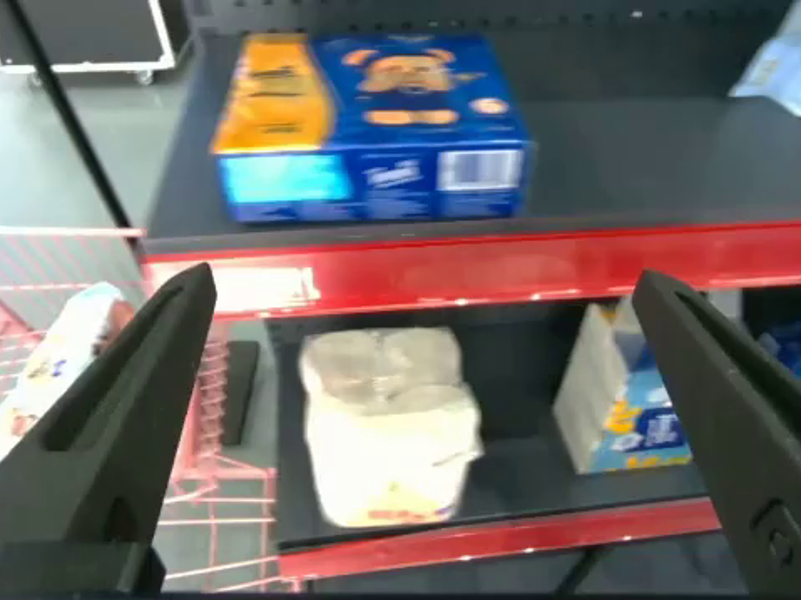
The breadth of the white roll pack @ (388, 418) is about 15.9 cm.
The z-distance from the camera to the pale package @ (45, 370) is 52.9 cm.
